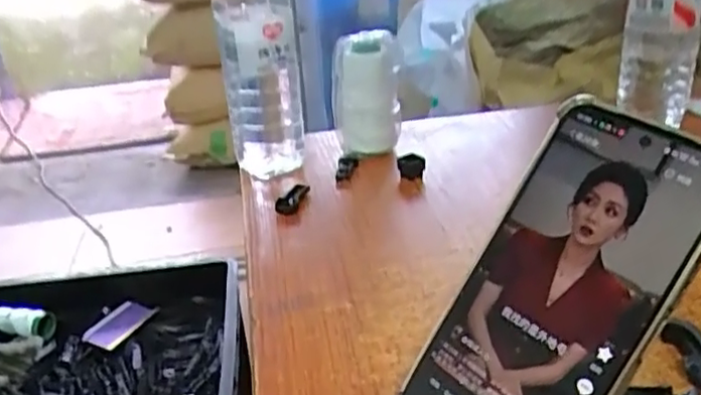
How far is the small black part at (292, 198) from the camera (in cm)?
57.8
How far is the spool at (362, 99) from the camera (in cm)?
65.6
